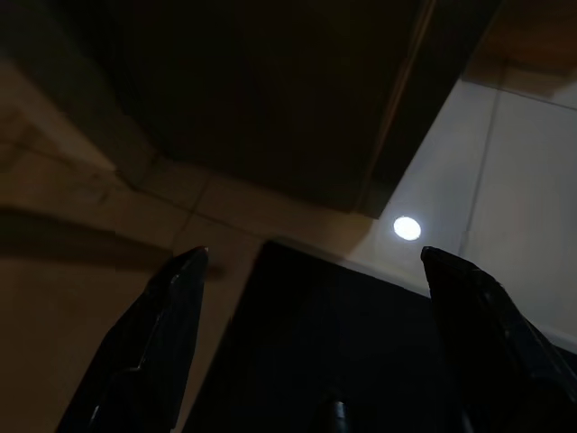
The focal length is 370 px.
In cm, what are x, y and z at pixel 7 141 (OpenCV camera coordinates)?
(-74.8, -19.0, 94.9)

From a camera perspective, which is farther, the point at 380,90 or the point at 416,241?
the point at 416,241

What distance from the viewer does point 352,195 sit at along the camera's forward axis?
29.13 inches

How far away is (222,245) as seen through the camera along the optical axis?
83.6 centimetres

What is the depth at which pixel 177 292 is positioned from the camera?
8.7 cm

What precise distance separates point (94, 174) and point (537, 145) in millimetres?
1119

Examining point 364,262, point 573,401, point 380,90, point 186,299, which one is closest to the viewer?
point 573,401

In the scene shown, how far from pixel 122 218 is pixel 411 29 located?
0.760 meters

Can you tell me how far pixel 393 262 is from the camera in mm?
805

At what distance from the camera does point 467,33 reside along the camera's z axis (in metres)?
0.327

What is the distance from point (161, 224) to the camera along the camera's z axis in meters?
0.859

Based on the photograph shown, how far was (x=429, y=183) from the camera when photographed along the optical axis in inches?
34.35

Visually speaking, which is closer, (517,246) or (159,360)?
(159,360)

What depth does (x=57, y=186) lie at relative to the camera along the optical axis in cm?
90.1

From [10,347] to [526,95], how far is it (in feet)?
4.633

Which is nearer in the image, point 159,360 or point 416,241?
point 159,360

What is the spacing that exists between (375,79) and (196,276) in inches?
15.21

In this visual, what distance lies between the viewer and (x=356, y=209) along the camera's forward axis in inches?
31.45

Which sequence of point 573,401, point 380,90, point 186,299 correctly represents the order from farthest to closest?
point 380,90, point 186,299, point 573,401

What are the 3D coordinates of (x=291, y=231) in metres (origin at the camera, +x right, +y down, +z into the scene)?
(0.003, 0.042, 0.843)

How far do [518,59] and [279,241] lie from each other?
76.5cm

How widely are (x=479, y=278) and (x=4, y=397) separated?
1.026 metres

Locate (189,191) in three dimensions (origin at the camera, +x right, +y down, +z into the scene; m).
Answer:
(-0.247, -0.053, 0.886)
